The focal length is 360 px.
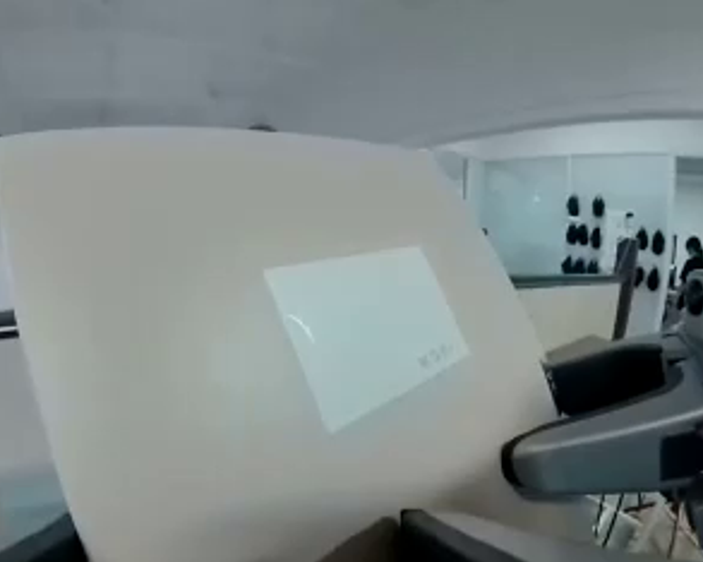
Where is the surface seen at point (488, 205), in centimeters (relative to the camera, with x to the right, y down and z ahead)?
(197.2, -109.0, 536.2)

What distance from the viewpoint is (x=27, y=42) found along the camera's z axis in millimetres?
2477

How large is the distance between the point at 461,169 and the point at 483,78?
208.0 centimetres

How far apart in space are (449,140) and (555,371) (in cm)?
377.9

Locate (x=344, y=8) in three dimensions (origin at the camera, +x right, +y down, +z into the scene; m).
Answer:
(0.079, -2.775, 3.401)

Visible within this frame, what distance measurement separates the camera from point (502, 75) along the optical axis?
3034 mm

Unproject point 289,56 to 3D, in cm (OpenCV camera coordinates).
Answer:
(-61.8, -276.4, 414.6)

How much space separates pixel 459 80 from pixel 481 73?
224 millimetres

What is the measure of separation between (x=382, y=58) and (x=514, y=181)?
2424mm

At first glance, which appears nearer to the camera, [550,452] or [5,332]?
[550,452]

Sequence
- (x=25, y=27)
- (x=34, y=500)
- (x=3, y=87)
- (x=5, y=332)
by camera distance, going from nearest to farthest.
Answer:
(x=34, y=500), (x=5, y=332), (x=25, y=27), (x=3, y=87)

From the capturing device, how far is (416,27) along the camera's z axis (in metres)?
3.440

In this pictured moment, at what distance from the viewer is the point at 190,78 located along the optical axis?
165.48 inches

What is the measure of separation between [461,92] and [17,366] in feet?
12.548

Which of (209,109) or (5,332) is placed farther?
(209,109)

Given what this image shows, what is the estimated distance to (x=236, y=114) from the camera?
17.832 feet

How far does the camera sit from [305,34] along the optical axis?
12.419 feet

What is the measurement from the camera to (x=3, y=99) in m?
3.052

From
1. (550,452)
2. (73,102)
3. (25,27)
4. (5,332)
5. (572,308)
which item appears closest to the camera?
(550,452)

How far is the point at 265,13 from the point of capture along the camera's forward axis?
10.834 ft

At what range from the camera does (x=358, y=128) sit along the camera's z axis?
14.289 feet

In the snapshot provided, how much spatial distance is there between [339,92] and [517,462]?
4891 millimetres

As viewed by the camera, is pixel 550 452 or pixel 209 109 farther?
pixel 209 109
